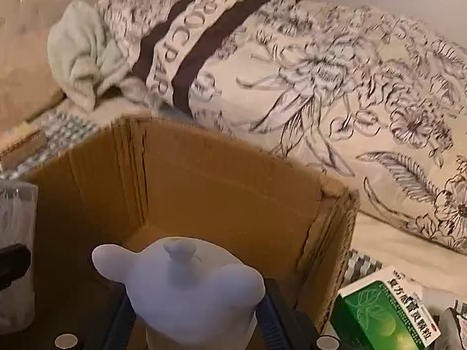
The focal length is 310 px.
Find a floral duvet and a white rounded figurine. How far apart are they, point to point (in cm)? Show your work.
Floral duvet: pixel (450, 152), depth ≈ 32.8 cm
White rounded figurine: pixel (196, 297), depth ≈ 9.1 cm
Gap in the image plane ≈ 38.3 cm
Depth gap = 32.8 - 9.1 = 23.7 cm
Straight-line distance = √(gap in the image plane² + depth gap²) = √(38.3² + 23.7²) = 45.0 cm
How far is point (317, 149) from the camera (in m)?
0.389
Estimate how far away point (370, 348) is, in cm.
19.8
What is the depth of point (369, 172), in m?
0.365
